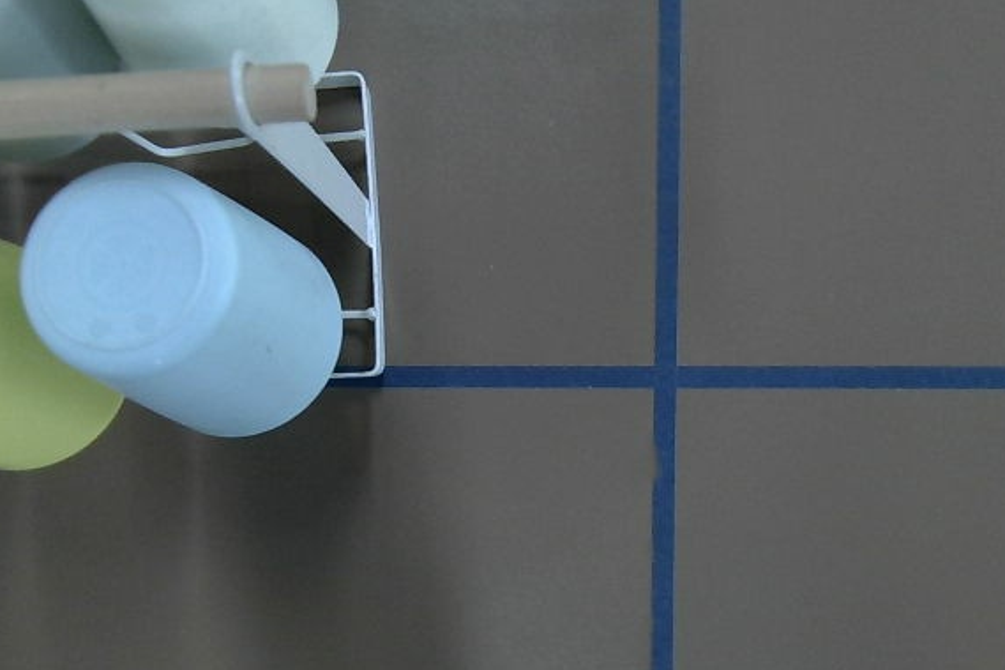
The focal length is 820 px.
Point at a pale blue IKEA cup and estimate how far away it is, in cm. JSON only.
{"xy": [161, 287], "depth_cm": 20.4}
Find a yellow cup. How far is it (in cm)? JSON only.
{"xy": [7, 405], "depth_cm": 23.1}
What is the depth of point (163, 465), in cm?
36.6
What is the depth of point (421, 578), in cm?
36.4
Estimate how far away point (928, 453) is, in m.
0.357
